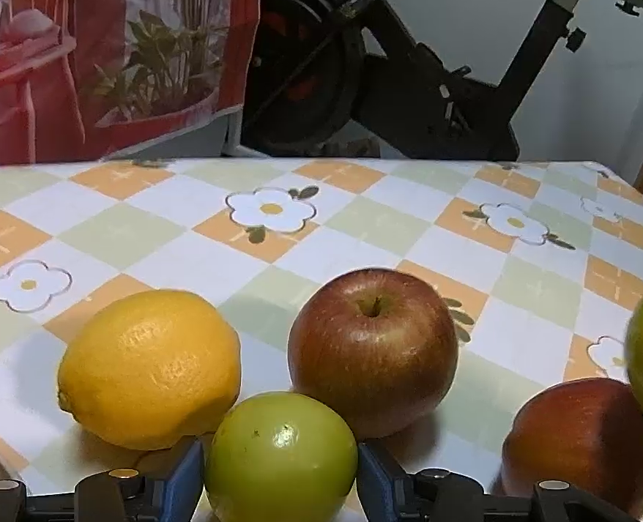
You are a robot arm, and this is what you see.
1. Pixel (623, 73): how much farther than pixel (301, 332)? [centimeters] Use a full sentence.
In this image, pixel (623, 73) is behind pixel (301, 332) by roughly 95.3 centimeters.
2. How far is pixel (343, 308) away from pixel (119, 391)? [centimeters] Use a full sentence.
The vector from pixel (343, 308) to pixel (119, 391) has a length of 8.0 centimeters.
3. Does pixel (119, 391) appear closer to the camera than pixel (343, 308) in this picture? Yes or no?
Yes.
